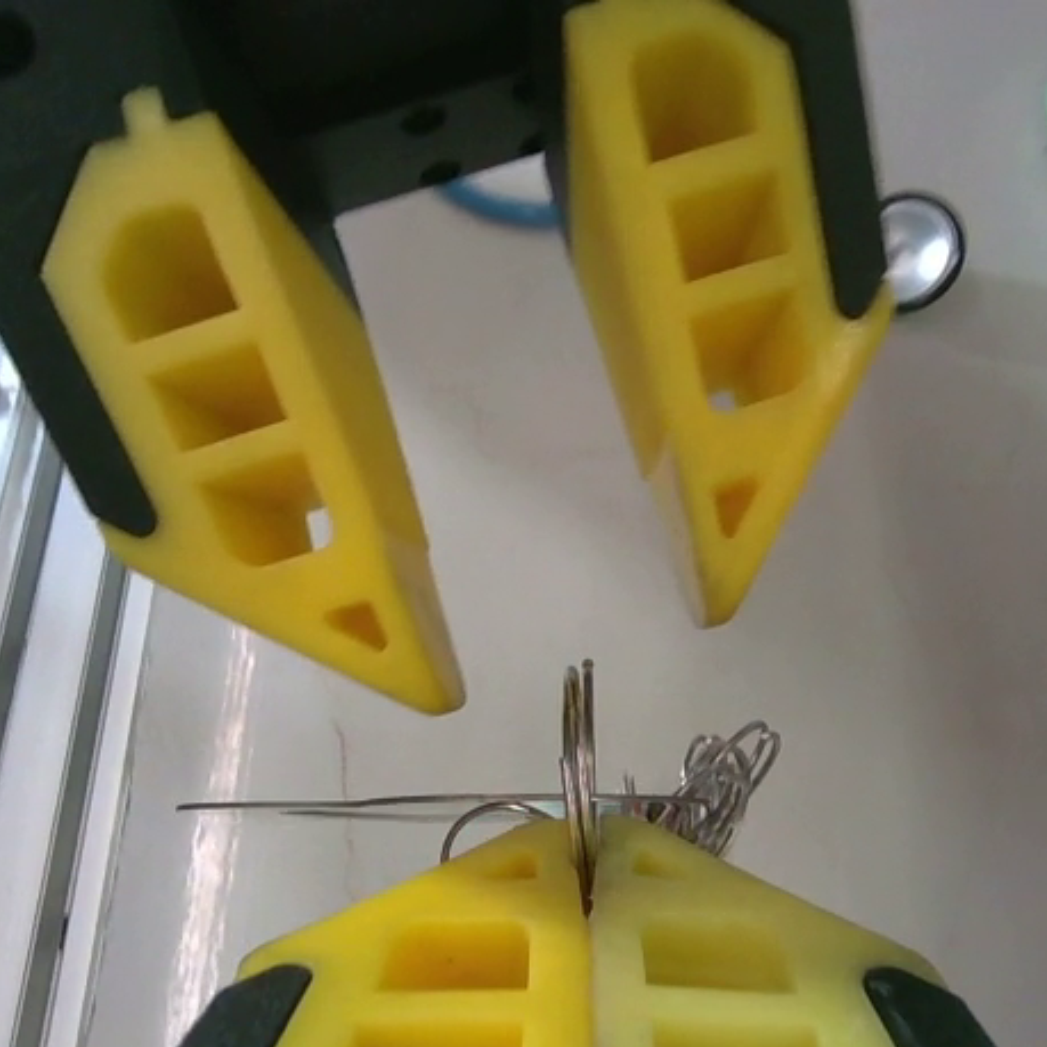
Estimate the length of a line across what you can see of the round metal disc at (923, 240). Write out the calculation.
True size ~ 4.1 cm
Edges: (918, 194), (931, 301)
Size in pixels = sqrt((931 - 918)**2 + (301 - 194)**2) = 108 px
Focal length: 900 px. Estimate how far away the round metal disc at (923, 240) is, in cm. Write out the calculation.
Distance = focal length * true size / size in pixels = 900 * 4.1 / 108 = 34.2 cm
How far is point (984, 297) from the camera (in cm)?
35.0
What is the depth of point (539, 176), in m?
0.363
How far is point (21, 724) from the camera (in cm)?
28.2
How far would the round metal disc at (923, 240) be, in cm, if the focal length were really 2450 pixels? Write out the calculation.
Distance = focal length * true size / size in pixels = 2450 * 4.1 / 108 = 93.0 cm
